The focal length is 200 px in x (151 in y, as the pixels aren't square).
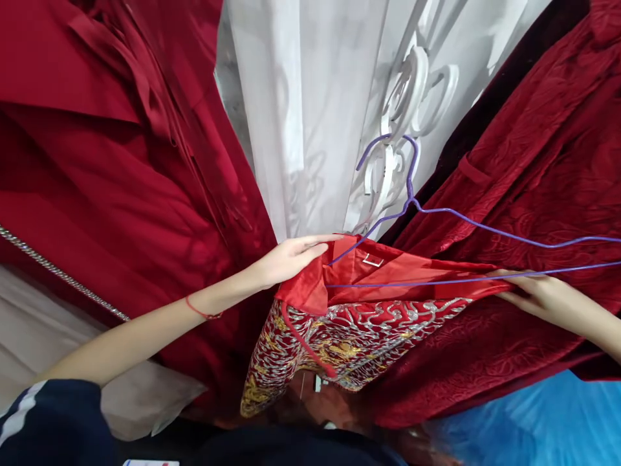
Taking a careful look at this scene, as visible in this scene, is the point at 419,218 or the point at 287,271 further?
the point at 419,218

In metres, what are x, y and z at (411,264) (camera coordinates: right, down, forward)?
(0.167, 0.070, 0.332)

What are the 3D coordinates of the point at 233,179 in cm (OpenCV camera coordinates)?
(-15.0, -13.7, 40.1)

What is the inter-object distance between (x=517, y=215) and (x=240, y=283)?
387mm

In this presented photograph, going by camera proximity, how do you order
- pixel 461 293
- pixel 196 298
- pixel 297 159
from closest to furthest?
pixel 196 298 < pixel 461 293 < pixel 297 159

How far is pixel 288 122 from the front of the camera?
17.29 inches

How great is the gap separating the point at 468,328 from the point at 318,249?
0.375m

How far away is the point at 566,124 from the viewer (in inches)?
8.55

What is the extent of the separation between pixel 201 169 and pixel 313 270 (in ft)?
0.895

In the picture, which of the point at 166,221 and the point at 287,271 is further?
the point at 166,221

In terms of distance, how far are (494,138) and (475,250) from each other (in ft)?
0.791

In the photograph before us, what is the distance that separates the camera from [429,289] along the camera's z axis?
0.366m

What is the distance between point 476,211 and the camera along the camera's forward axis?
0.285m

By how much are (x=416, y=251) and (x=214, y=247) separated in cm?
41.4

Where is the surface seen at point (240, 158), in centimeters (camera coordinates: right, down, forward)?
(-14.5, -20.4, 42.6)

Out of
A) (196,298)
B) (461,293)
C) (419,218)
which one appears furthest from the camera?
(419,218)

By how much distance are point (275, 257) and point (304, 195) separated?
0.461 meters

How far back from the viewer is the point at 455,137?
399mm

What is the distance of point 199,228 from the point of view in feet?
1.163

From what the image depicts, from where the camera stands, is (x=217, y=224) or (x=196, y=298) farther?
(x=217, y=224)

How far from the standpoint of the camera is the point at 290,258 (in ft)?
0.775

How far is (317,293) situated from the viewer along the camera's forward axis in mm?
245

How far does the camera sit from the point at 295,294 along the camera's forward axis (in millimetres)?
238
